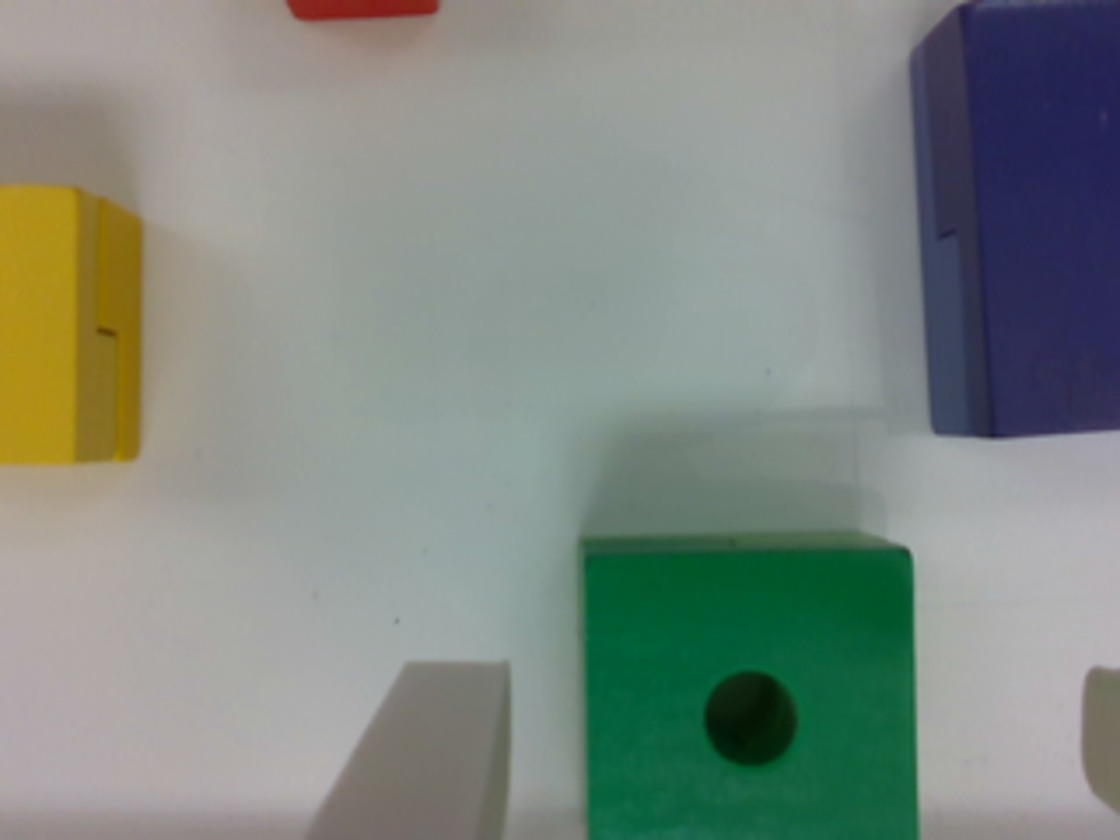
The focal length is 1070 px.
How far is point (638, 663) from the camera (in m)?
0.187
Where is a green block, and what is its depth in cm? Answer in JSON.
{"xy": [754, 656], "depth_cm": 18.7}
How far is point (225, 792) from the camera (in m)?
0.215
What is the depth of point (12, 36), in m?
0.214
